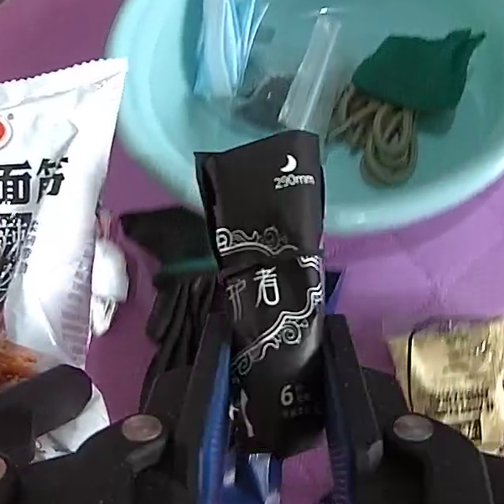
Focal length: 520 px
If your eyes travel down the frame, which of the black pouch or the blue mask is the final one they meet?
the black pouch

Nudge the blue mask a little leftward in the picture: are the beige packet located at column 462, row 370 and the blue mask then closer together or further apart?
further apart

If you convert top-origin pixel y to y-up coordinates using y' = height - y, which has the smaller y', the black pouch or the beige packet located at column 462, row 370?
the beige packet

Starting at the beige packet located at column 462, row 370 in the picture, which direction, right or left, leads horizontally to the black pouch?
left

If a pan meant to centre the green cloth located at column 416, row 72 went the right way but far too far, which edge of the view would the green cloth located at column 416, row 72 drift toward, right or left?
left

